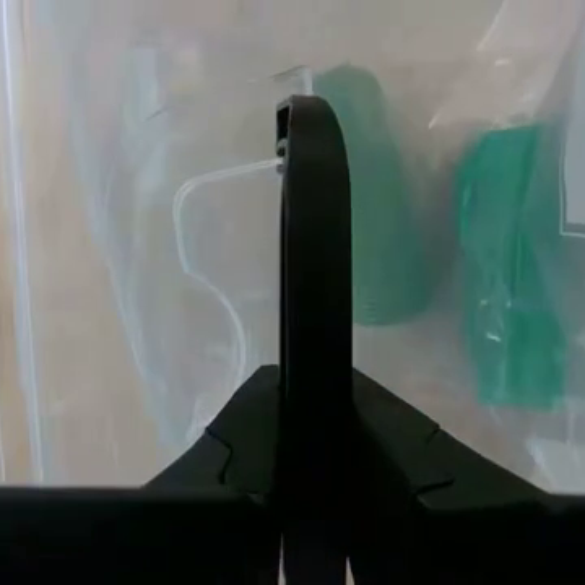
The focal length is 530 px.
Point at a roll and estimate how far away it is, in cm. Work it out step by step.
Pixel: (379, 194)
Edges: (350, 65), (397, 323)
Span in the image = √((397 − 350)² + (323 − 65)²) = 262 px
Actual span ≈ 12.7 cm
Distance from the camera = focal length × actual span / span in the image = 530 × 12.7 / 262 = 25.7 cm
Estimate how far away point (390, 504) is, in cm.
6.4
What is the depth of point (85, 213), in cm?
30.4
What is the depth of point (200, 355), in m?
0.299
